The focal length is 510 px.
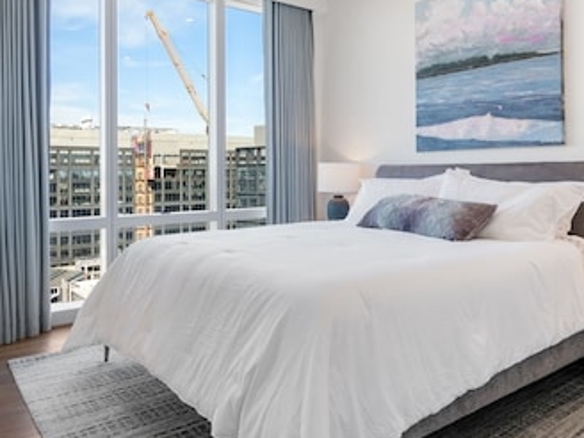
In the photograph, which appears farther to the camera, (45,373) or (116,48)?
(116,48)

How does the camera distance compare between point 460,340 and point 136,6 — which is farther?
point 136,6

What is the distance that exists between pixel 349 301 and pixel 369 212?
5.64 feet

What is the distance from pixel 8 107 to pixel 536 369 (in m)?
3.54

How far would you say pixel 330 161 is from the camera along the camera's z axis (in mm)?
5014

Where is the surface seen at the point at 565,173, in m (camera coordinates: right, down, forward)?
(1.65, -0.27, 2.82)

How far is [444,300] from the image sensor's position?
177 cm

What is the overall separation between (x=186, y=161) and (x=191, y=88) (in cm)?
64

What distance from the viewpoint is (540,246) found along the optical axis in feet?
7.55

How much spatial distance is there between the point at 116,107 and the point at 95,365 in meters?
2.01

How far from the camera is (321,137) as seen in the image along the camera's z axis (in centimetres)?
507

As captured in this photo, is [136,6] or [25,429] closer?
[25,429]

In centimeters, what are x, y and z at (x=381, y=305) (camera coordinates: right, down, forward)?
(29, 27, 161)

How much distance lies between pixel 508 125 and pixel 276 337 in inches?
95.2

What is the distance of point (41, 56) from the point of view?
3692 mm

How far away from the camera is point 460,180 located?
3125 millimetres

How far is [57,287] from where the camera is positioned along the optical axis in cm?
415

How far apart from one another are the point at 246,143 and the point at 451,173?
219cm

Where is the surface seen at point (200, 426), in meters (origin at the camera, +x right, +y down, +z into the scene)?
(-0.36, 0.86, 2.32)

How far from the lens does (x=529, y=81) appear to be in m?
3.04

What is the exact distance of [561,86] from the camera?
2865 mm

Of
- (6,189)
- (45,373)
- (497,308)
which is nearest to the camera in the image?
(497,308)

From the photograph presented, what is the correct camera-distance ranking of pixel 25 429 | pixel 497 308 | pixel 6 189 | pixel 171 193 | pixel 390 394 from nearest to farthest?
1. pixel 390 394
2. pixel 497 308
3. pixel 25 429
4. pixel 6 189
5. pixel 171 193
